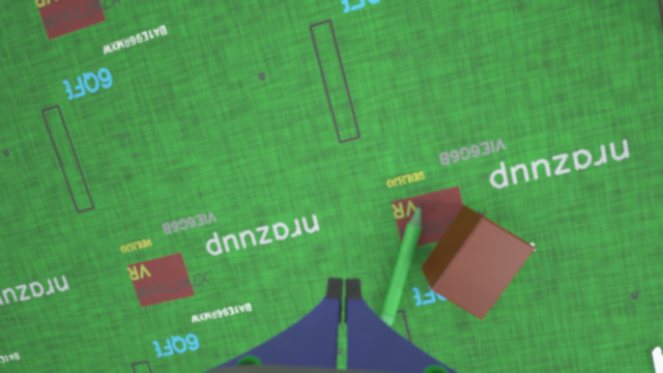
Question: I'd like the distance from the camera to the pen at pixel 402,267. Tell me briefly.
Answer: Approximately 9.3in.

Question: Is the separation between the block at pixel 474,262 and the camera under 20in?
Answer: Yes

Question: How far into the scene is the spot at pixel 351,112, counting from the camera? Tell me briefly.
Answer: About 9.2in from the camera.

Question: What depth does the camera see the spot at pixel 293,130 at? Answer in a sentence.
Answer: It's 9.5in away.

